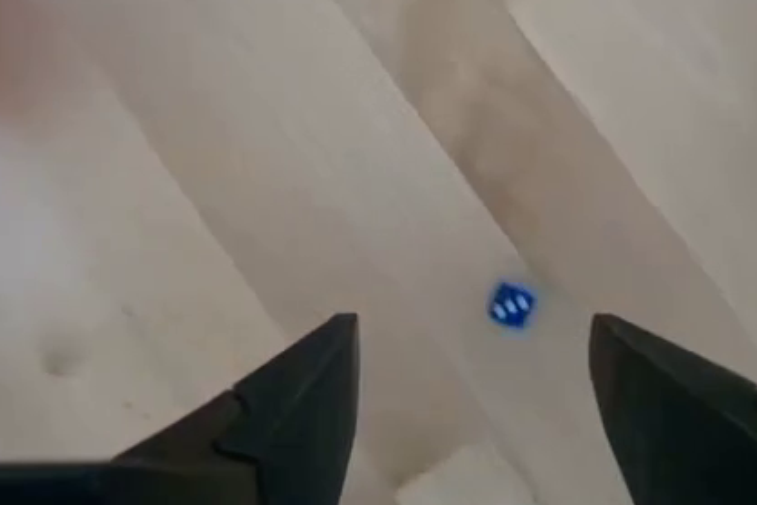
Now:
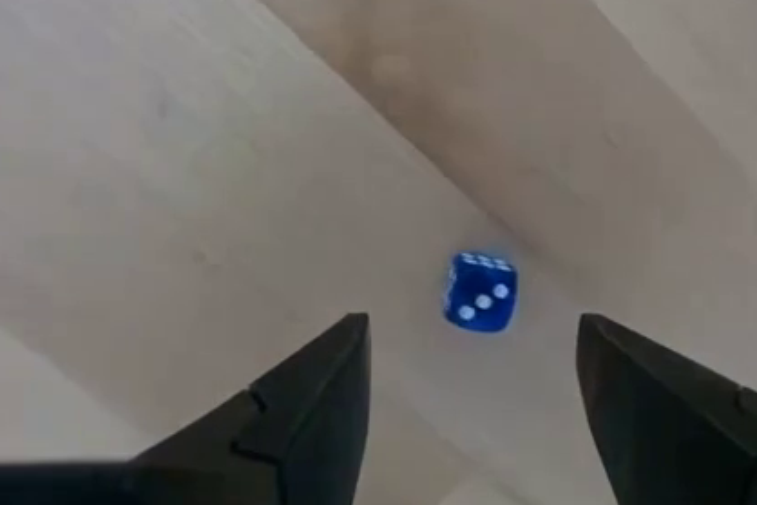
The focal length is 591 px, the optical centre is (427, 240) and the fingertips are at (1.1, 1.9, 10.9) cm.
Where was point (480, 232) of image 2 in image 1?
[514, 265]
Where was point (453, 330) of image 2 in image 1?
[487, 326]
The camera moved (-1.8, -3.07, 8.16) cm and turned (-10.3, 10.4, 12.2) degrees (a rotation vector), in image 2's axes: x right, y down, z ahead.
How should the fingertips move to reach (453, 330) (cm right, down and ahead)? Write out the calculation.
Same point in image 1: (487, 326)
Lens distortion: small
Corrected for the turn = (487, 326) rotated by (10.3, -10.4, -12.2) degrees = (385, 216)
Shift in y = 216 - 330 = -114 px
Pixels from centre = 216 - 240 = -24 px
Depth = (focal length * move down - pixels from centre * move ahead) / shift = (591 * (-3.07) - (-24) * 8.16) / (-114) = (-1814.37 - (-195.84)) / (-114) = -1618.53 / (-114) = 14.2 cm
Right of the camera = (x - centre x) * depth / focal length = (453 - 427) * 14.2 / 591 = 0.6 cm
Down from the camera = (y - centre y) * depth / focal length = (330 - 240) * 14.2 / 591 = 2.2 cm
Offset = (right, down, depth) - fingertips = (0.6, 2.2, 14.2) - (1.1, 1.9, 10.9) = (-0.5, 0.3, 3.3) cm
If I closed now, would that point be between the fingertips? no
